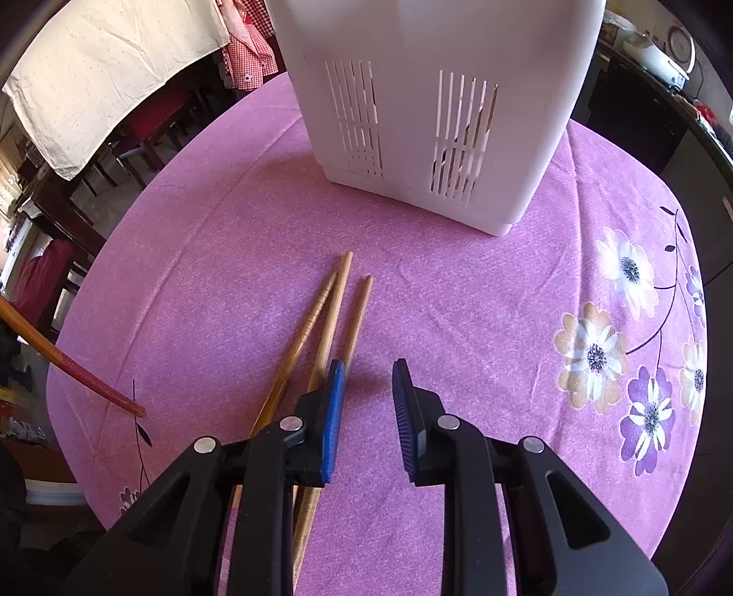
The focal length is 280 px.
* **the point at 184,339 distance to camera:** 6.0 in
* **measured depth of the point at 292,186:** 7.5 in
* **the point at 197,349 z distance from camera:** 5.8 in
